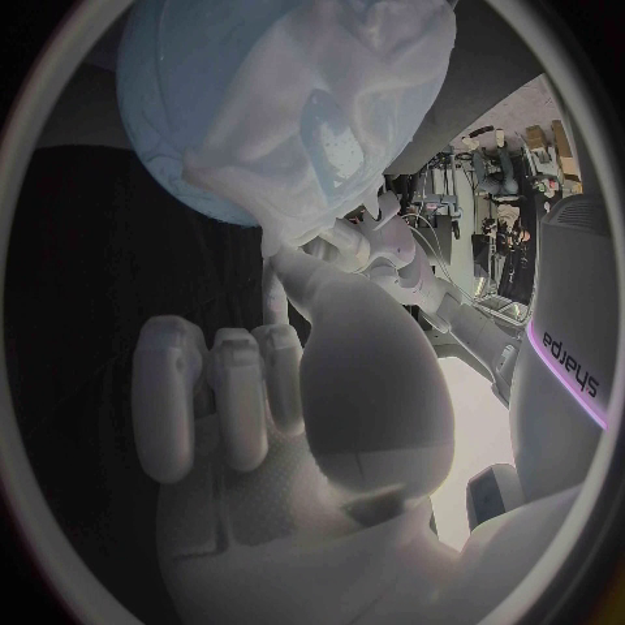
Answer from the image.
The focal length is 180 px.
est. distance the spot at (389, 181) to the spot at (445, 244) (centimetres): 91.4
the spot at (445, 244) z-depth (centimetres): 113.1
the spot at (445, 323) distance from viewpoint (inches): 15.7
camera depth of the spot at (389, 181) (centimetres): 64.3
